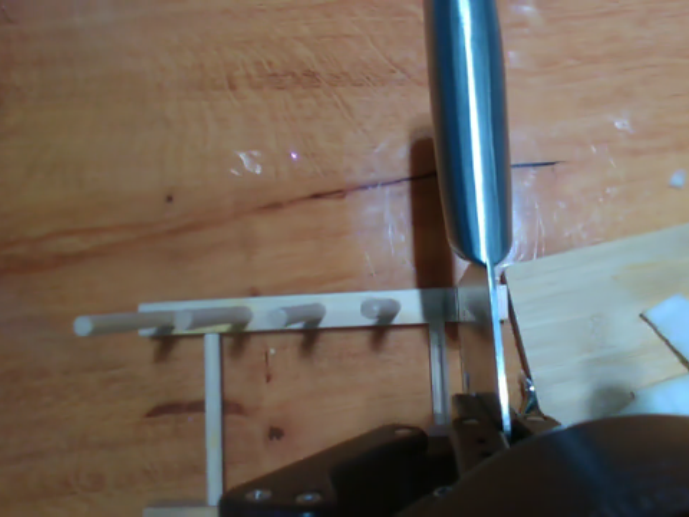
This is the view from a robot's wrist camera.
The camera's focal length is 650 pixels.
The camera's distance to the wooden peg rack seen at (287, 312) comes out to 36.9 centimeters.
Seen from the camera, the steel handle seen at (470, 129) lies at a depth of 17.7 centimeters.
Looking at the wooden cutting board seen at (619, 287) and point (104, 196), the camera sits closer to the wooden cutting board seen at (619, 287).
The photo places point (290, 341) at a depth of 38.8 centimeters.
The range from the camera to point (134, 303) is 40.3 centimeters.
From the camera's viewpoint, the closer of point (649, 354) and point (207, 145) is point (649, 354).
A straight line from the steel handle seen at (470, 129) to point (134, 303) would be 28.6 centimeters long.
